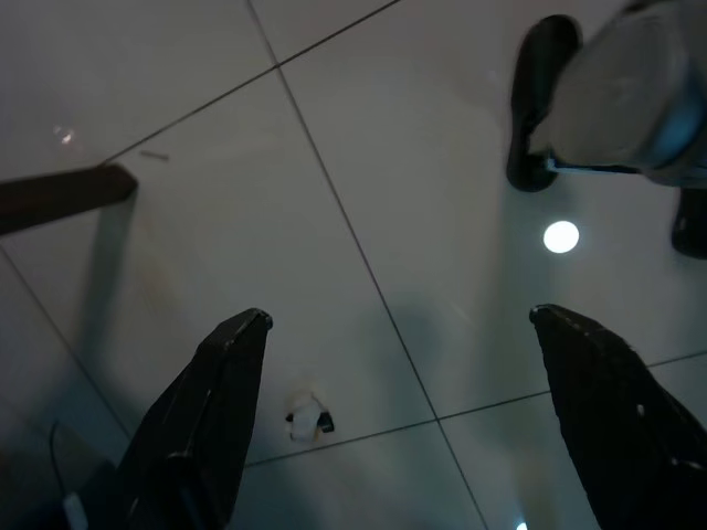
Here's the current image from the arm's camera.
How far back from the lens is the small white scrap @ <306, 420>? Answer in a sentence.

From the viewpoint of this photo, the small white scrap @ <306, 420> is 30.1 in away.

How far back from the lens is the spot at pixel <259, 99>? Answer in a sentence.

From the viewpoint of this photo, the spot at pixel <259, 99> is 23.5 in away.

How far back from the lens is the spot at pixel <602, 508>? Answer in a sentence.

From the viewpoint of this photo, the spot at pixel <602, 508> is 3.2 in away.

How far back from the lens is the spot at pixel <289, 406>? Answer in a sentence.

From the viewpoint of this photo, the spot at pixel <289, 406> is 30.8 in away.

